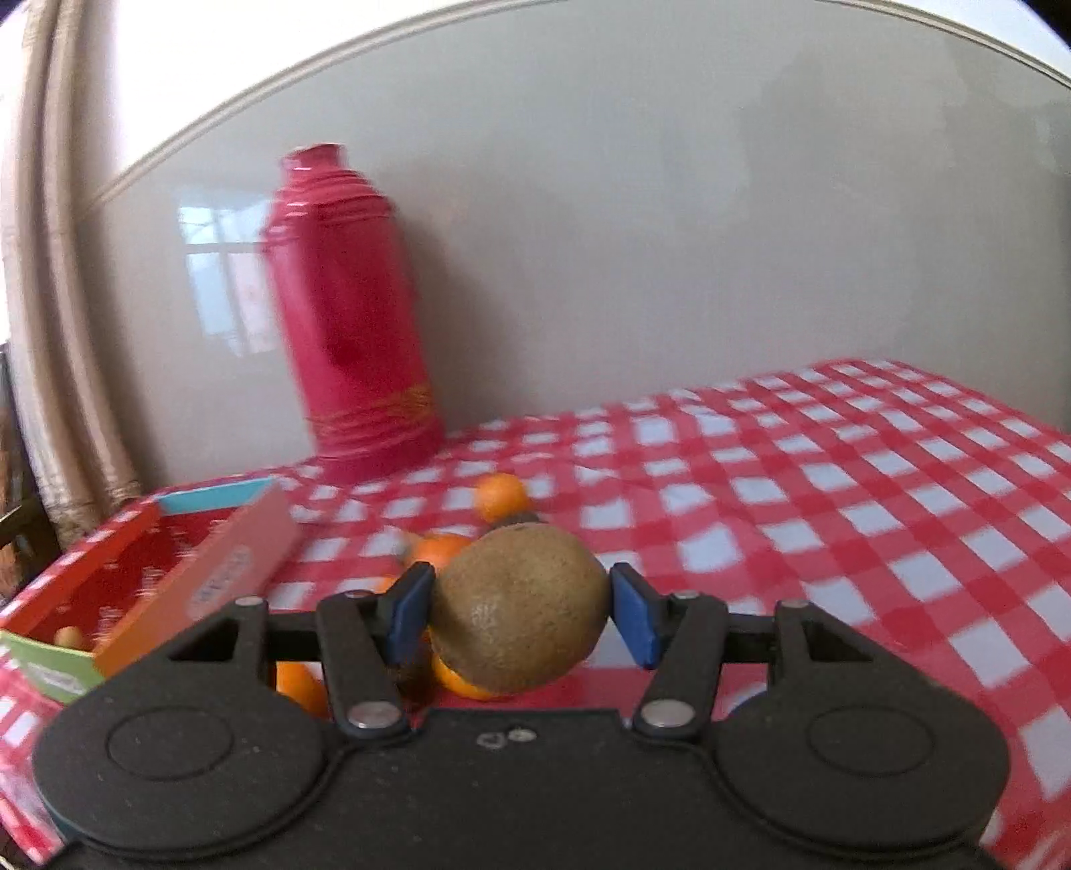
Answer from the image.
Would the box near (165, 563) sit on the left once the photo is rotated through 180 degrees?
no
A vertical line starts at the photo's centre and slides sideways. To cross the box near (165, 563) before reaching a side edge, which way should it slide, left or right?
left
